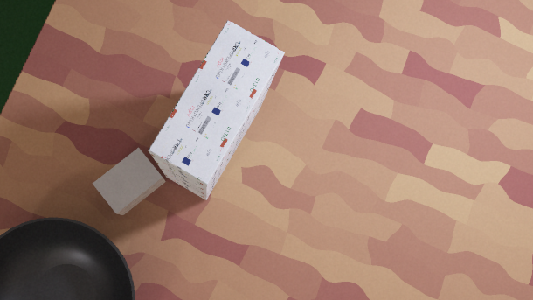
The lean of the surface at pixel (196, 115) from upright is 90°.
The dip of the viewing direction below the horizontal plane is 78°.
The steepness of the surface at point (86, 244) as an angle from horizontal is 42°.
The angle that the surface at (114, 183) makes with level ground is 0°.
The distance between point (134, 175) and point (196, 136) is 17 centimetres.
